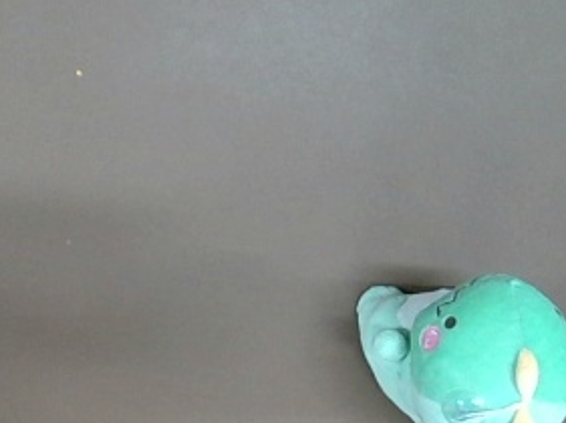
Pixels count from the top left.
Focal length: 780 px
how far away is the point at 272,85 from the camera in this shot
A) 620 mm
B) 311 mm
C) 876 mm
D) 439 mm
A

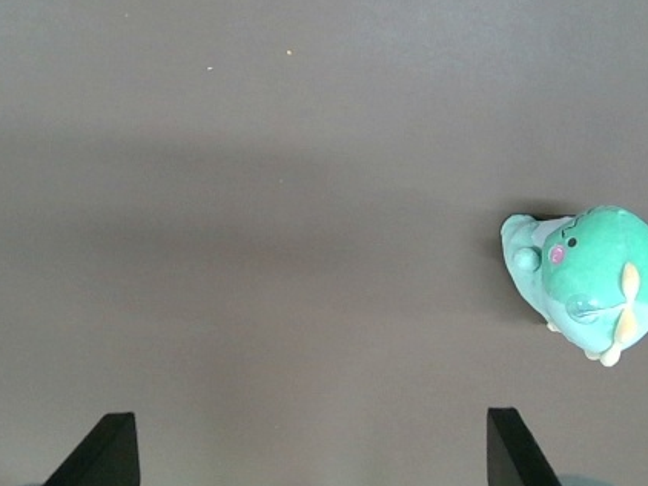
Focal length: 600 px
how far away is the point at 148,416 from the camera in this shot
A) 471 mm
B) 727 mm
B

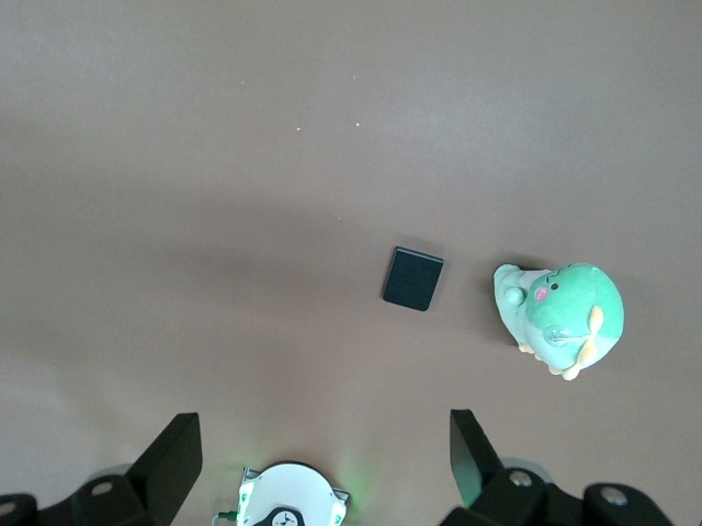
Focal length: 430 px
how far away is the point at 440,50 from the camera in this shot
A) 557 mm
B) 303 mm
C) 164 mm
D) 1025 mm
A

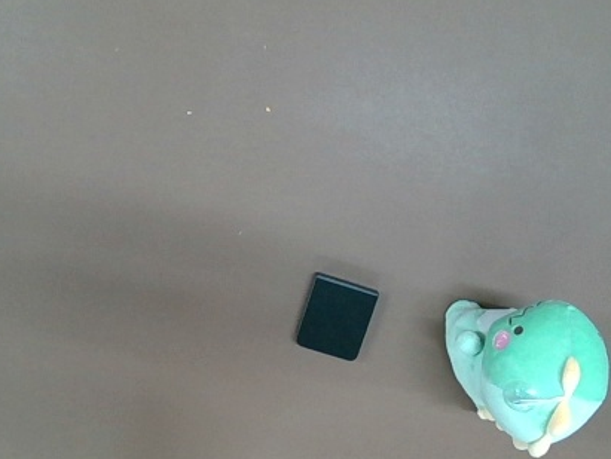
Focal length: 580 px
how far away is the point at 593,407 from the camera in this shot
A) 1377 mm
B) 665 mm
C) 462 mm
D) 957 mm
C

